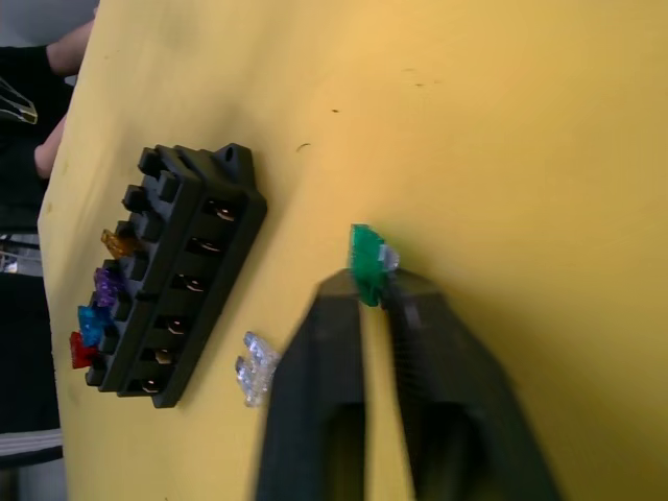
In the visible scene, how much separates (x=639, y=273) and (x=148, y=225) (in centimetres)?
12.5

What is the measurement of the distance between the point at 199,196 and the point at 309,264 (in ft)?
0.136

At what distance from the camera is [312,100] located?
0.128m

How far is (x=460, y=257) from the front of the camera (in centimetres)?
8.5

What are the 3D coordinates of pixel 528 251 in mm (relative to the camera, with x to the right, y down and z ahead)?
(36, 0, 76)

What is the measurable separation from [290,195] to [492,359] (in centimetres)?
8.2

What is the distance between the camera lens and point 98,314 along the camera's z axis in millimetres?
153

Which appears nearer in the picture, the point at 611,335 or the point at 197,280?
the point at 611,335

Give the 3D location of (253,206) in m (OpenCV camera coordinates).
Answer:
(-0.026, -0.014, 0.134)

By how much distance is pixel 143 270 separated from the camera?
0.135m

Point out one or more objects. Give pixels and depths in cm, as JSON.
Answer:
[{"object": "green fuse", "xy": [363, 263], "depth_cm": 9.7}]

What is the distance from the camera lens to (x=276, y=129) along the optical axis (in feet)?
0.464

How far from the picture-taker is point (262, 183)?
144mm

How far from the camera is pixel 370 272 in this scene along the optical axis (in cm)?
9.6

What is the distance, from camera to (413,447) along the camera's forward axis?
6.8 cm

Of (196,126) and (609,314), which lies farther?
(196,126)

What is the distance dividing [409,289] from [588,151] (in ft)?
0.132

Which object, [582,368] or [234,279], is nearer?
[582,368]
